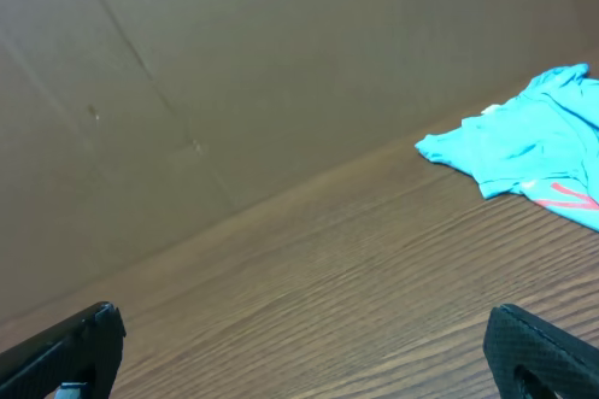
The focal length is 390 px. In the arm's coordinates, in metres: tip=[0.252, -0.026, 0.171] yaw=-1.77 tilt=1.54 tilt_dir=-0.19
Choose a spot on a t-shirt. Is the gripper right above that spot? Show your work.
T-shirt: at (573, 164)
Going straight down, the gripper lands: below the picture
Offset right in the picture ≈ 0.205 m
Offset up in the picture ≈ 0.281 m
Picture right, in the arm's axes = (cos(yaw), sin(yaw)) = (cos(-1.77), sin(-1.77)) = (-0.198, -0.980)
Picture up, in the arm's axes = (-sin(yaw), cos(yaw)) = (0.980, -0.198)
Move = offset right · picture right + offset up · picture up = 0.205 · (-0.198, -0.980) + 0.281 · (0.980, -0.198) = (0.235, -0.257) m
Target = tip + move = (0.252, -0.026) + (0.235, -0.257) = (0.487, -0.283) m
Distance to move = √(0.235² + (-0.257)²) = 0.348 m
Lined up (within 0.02 m)? 0.348 ≥ 0.02, so no
